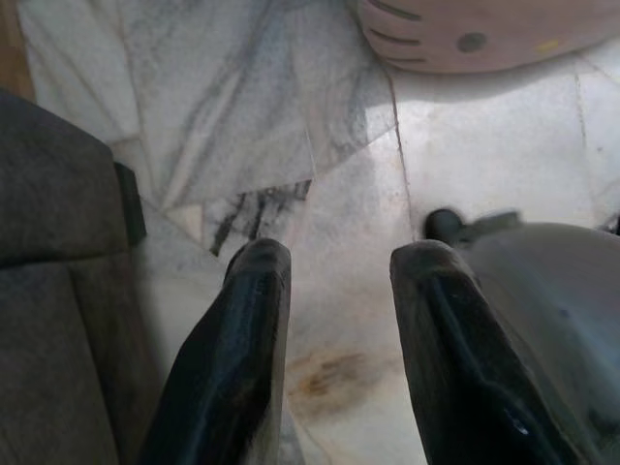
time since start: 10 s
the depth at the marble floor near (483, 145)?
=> Around 59.2 cm
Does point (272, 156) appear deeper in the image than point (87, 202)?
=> Yep
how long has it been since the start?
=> it's been 10 seconds since the start.
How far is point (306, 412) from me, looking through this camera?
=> Around 66.5 cm
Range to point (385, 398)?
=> Around 64.0 cm
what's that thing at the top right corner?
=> a rounded pink object with grey markings
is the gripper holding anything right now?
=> no, the fingers are open and there's nothing between them but floor.
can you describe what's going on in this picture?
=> the camera is looking down at a pale marble floor with grey veins and a brownish patch, with two dark gripper fingers reaching in from the bottom. there's a dark grey padded-looking thing on the left and a rounded pink object at the top right. a pale rounded object with what looks like a small dark wheel sits on the right.
